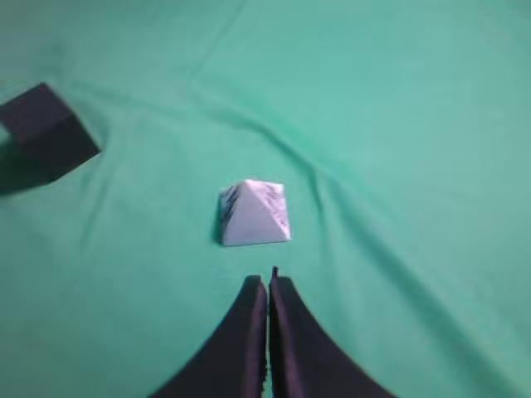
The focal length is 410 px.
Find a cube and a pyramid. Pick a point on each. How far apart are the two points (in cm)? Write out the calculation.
Cube: pixel (46, 129), depth ~ 36.0 cm
Pyramid: pixel (253, 214), depth ~ 34.4 cm
Difference in the image plane ~ 19.6 cm
Depth difference = 36.0 - 34.4 = 1.6 cm
Total distance = sqrt(difference in the image plane**2 + depth difference**2) = sqrt(19.6**2 + 1.6**2) = 19.7 cm
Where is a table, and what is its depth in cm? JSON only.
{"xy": [391, 167], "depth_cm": 39.8}
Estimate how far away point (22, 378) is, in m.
0.301
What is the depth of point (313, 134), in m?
0.428
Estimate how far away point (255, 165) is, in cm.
40.8
